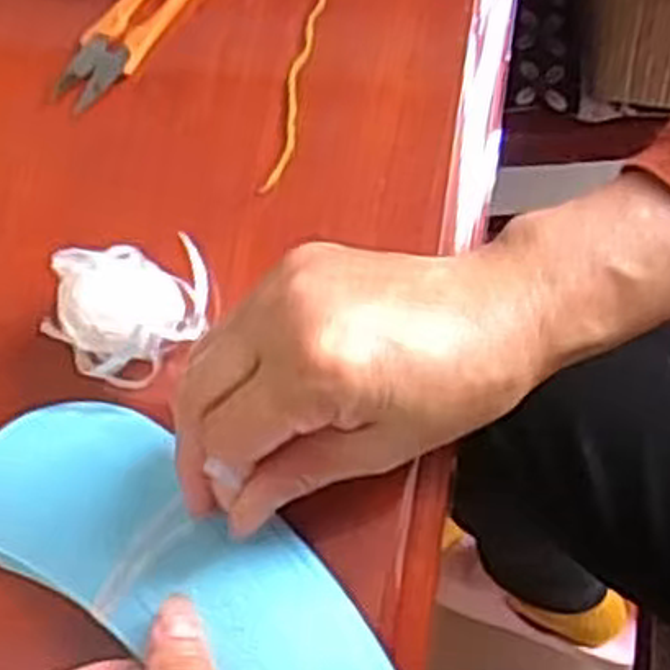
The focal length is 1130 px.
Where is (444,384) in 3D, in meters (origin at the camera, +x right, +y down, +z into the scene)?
(0.034, 0.015, 0.347)

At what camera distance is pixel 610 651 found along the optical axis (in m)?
0.970

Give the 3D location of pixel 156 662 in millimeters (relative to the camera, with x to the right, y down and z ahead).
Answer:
(-55, 103, 361)

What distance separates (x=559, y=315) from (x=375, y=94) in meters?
0.152

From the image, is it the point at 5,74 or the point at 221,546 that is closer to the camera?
the point at 221,546

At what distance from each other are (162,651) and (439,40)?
0.869ft

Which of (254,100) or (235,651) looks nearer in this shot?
(235,651)

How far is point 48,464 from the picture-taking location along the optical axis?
1.404ft

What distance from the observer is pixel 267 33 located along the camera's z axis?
48.9 cm

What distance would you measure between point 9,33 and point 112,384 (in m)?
0.173

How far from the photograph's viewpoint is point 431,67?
0.465 m

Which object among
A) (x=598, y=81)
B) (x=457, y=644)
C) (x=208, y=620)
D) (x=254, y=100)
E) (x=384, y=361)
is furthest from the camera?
(x=457, y=644)

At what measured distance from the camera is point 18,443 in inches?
17.10

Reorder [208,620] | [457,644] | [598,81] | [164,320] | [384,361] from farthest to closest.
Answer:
[457,644] → [598,81] → [164,320] → [208,620] → [384,361]

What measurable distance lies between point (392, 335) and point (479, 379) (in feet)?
0.103

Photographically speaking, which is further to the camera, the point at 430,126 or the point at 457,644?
the point at 457,644

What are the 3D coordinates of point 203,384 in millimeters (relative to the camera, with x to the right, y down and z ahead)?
(-40, 16, 364)

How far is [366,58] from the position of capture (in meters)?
0.473

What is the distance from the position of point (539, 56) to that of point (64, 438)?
0.461 meters

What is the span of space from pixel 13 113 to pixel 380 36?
15.3cm

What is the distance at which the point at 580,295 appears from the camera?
36.0 centimetres

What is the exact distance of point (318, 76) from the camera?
47.2 centimetres

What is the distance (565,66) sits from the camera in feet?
2.482
